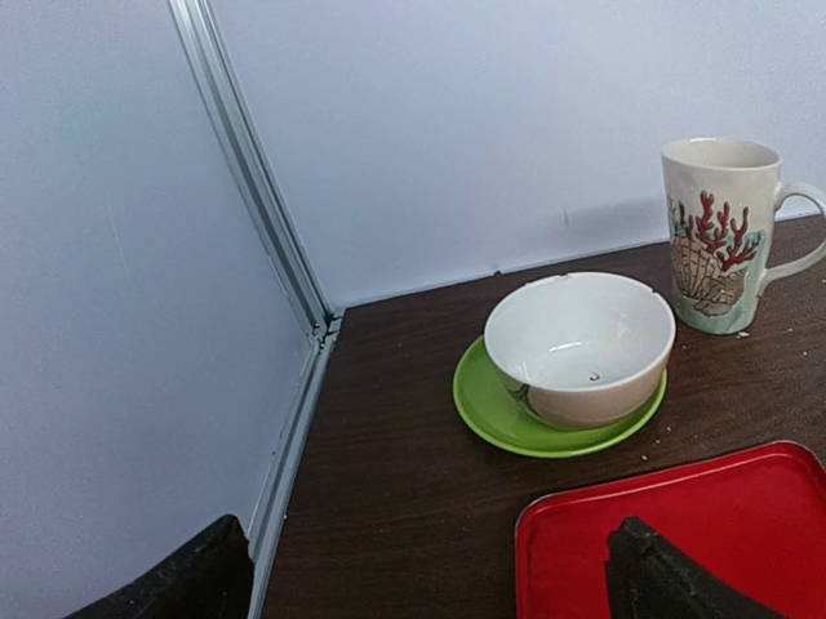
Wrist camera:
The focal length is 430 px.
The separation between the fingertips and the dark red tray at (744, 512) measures 20 centimetres.
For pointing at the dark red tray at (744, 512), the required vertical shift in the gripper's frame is down.
